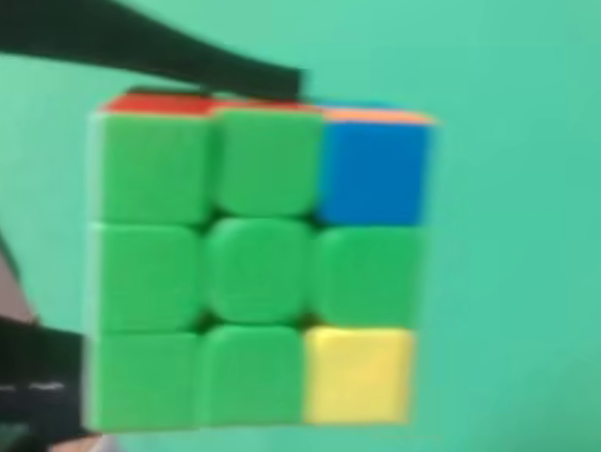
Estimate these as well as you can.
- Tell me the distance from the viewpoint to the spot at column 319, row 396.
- ~6.4 inches.
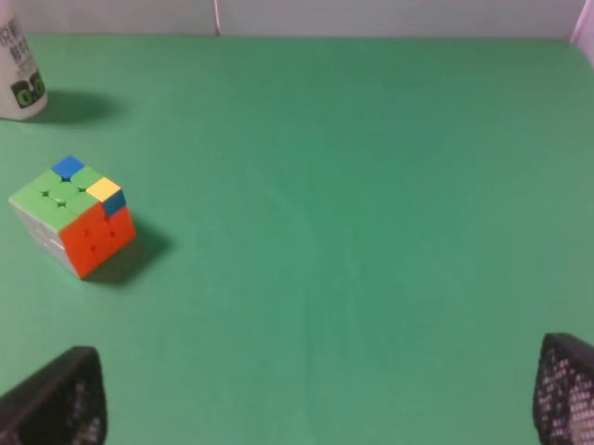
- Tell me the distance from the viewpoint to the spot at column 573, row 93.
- ~23.6 inches.
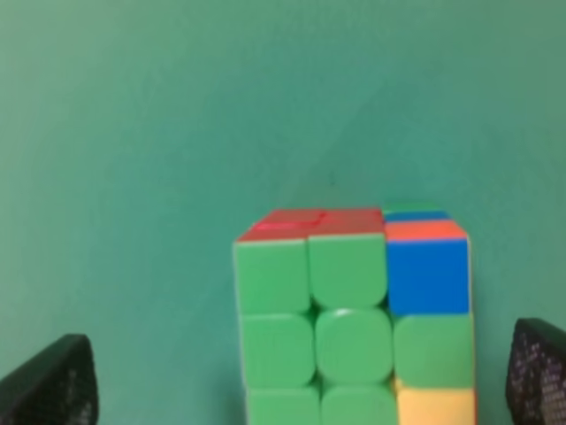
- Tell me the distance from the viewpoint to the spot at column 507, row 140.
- ~7.0 inches.
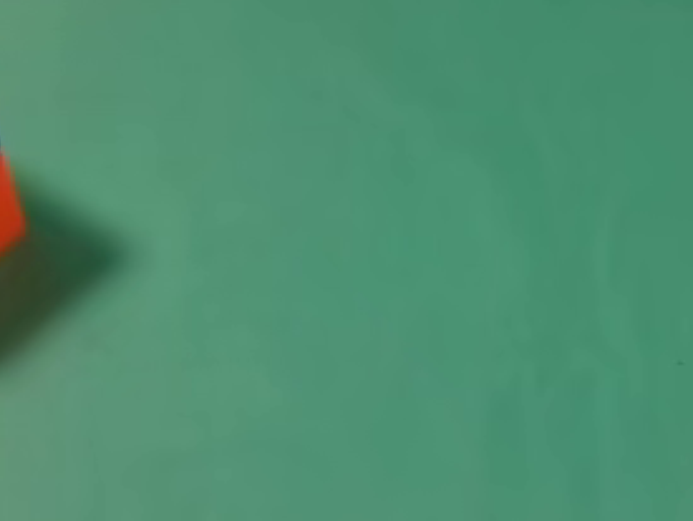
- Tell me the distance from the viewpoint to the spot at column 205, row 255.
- ~18.0 inches.
